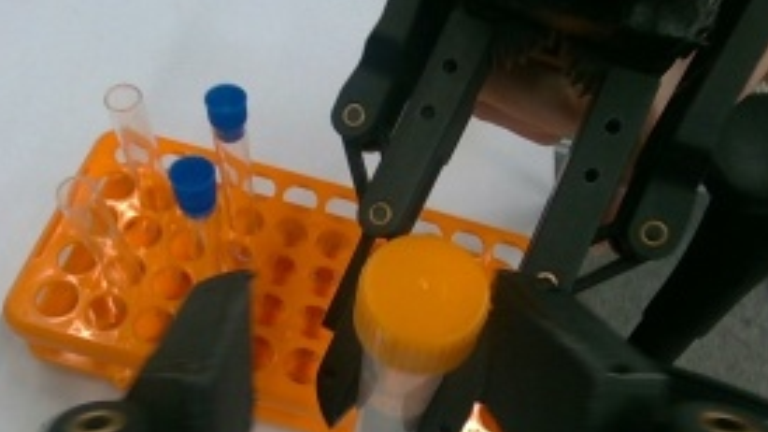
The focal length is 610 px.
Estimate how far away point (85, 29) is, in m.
0.425
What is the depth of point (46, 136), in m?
0.372
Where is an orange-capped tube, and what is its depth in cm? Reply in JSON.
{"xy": [421, 304], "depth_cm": 10.0}
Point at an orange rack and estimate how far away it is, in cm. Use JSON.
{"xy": [91, 332], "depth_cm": 26.1}
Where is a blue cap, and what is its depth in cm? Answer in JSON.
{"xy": [192, 172], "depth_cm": 21.0}
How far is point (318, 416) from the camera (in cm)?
26.7
